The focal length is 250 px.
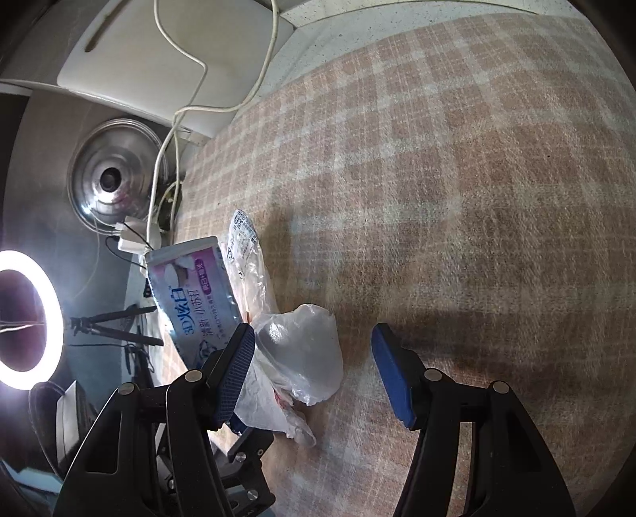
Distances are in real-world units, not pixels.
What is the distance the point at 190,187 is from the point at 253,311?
0.33 meters

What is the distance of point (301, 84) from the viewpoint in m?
0.21

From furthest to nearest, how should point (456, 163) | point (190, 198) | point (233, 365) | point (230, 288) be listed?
1. point (190, 198)
2. point (230, 288)
3. point (456, 163)
4. point (233, 365)

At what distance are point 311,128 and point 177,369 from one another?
0.38 metres

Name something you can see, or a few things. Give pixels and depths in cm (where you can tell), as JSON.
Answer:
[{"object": "white board", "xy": [167, 59]}, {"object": "plaid cloth", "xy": [456, 179], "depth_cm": 11.0}, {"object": "bag", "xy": [301, 350], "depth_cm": 11.4}]

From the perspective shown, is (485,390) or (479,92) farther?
(479,92)

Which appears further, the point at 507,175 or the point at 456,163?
the point at 456,163

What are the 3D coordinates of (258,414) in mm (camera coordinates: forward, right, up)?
(126, -34, -92)

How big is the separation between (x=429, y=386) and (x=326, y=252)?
11.4 cm

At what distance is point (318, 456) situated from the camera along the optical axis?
0.415 ft

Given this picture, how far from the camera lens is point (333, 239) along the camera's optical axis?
164 millimetres

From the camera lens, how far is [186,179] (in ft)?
1.30

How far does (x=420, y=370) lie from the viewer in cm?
7.7

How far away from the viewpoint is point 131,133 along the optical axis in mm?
406

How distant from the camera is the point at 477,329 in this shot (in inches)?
3.45

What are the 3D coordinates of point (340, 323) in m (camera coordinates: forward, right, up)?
(0.147, 0.017, -0.036)

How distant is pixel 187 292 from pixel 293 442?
0.436 ft

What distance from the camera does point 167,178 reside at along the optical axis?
51.9 centimetres
